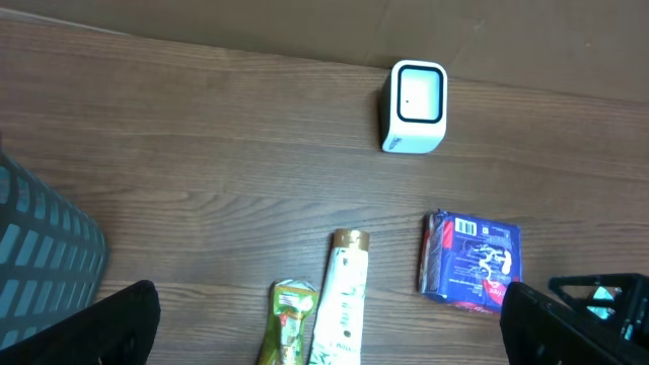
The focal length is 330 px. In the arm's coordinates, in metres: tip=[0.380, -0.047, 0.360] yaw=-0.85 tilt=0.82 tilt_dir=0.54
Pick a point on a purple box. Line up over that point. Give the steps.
Purple box: pixel (472, 254)
Where the gripper would land: (274, 300)
Gap right in the picture ≈ 0.255 m
Gap up in the picture ≈ 0.060 m
Picture right, in the arm's axes = (cos(yaw), sin(yaw)) = (cos(-0.85), sin(-0.85)) = (0.660, -0.751)
Picture up, in the arm's axes = (-sin(yaw), cos(yaw)) = (0.751, 0.660)
Move = gap right × picture right + gap up × picture up = 0.255 × (0.660, -0.751) + 0.060 × (0.751, 0.660) = (0.213, -0.152) m
Target = tip + move = (0.380, -0.047) + (0.213, -0.152) = (0.593, -0.199) m
Distance to move = √(0.213² + (-0.152)²) = 0.262 m
Already lined up (within 0.02 m)? 0.262 ≥ 0.02, so no
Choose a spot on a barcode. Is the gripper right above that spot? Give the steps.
Barcode: pixel (464, 227)
Where the gripper would land: (274, 300)
Gap right in the picture ≈ 0.252 m
Gap up in the picture ≈ 0.097 m
Picture right, in the arm's axes = (cos(yaw), sin(yaw)) = (cos(-0.85), sin(-0.85)) = (0.660, -0.751)
Picture up, in the arm's axes = (-sin(yaw), cos(yaw)) = (0.751, 0.660)
Move = gap right × picture right + gap up × picture up = 0.252 × (0.660, -0.751) + 0.097 × (0.751, 0.660) = (0.239, -0.125) m
Target = tip + move = (0.380, -0.047) + (0.239, -0.125) = (0.619, -0.172) m
Distance to move = √(0.239² + (-0.125)²) = 0.270 m
Lined up (within 0.02 m)? 0.270 ≥ 0.02, so no
